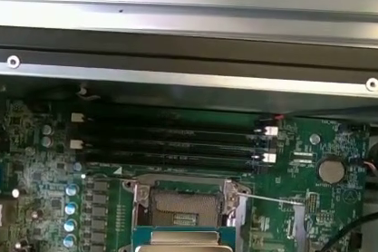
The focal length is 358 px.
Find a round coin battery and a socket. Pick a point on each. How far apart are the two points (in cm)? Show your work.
Round coin battery: pixel (332, 170), depth ≈ 28.2 cm
Socket: pixel (182, 208), depth ≈ 28.7 cm
Difference across the image ≈ 12.2 cm
Depth difference = 28.7 - 28.2 = 0.5 cm
Straight-line distance = sqrt(difference across the image^2 + depth difference^2) = sqrt(12.2^2 + 0.5^2) = 12.2 cm
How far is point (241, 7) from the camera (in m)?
0.301
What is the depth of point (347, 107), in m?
0.225
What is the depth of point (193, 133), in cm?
28.5
